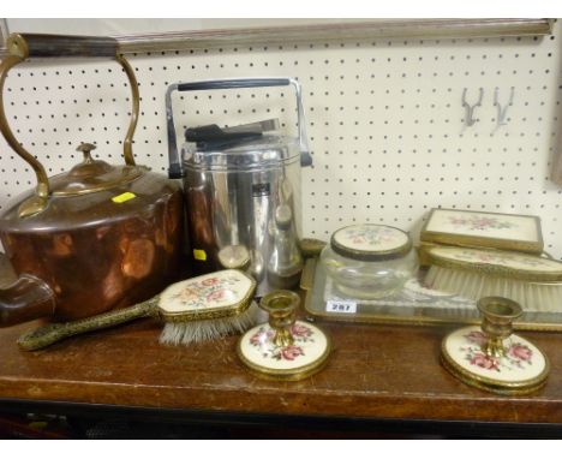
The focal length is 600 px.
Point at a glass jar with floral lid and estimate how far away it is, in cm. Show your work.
Position in the image: (369, 261)
Edge pixels: (321, 262), (417, 258)
Size in the image = sqrt((417 - 321)**2 + (262 - 258)**2) = 96 px
Actual size ~ 10.9 cm
Depth = focal length * actual size / size in the image = 600 * 10.9 / 96 = 68.1 cm
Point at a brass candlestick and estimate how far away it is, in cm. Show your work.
Position in the image: (495, 352)
Edge pixels: (458, 329), (543, 385)
Size in the image = sqrt((543 - 458)**2 + (385 - 329)**2) = 102 px
Actual size ~ 9.6 cm
Depth = focal length * actual size / size in the image = 600 * 9.6 / 102 = 56.5 cm
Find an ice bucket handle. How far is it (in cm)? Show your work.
Position in the image: (232, 85)
Edge pixels: (167, 119), (302, 105)
Size in the image = sqrt((302 - 167)**2 + (119 - 105)**2) = 136 px
Actual size ~ 15.7 cm
Depth = focal length * actual size / size in the image = 600 * 15.7 / 136 = 69.3 cm
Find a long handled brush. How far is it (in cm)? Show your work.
Position in the image: (177, 310)
Edge pixels: (18, 341), (251, 298)
Size in the image = sqrt((251 - 18)**2 + (341 - 298)**2) = 237 px
Actual size ~ 25.0 cm
Depth = focal length * actual size / size in the image = 600 * 25.0 / 237 = 63.3 cm
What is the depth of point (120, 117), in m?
0.784
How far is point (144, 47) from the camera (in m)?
0.738
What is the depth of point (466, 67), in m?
0.720
